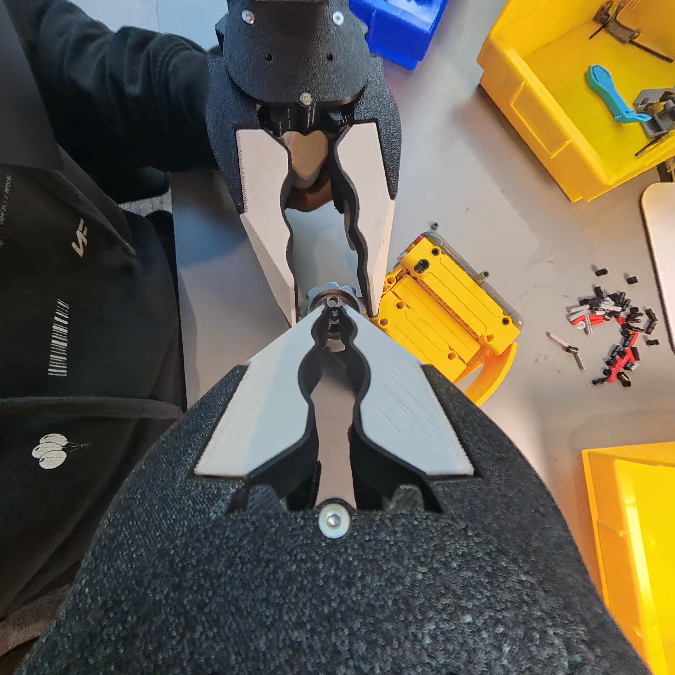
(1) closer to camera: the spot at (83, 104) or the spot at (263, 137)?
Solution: the spot at (263, 137)
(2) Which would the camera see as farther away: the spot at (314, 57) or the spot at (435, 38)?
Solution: the spot at (435, 38)
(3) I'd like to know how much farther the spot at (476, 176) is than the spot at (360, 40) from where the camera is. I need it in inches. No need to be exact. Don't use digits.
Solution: seven inches
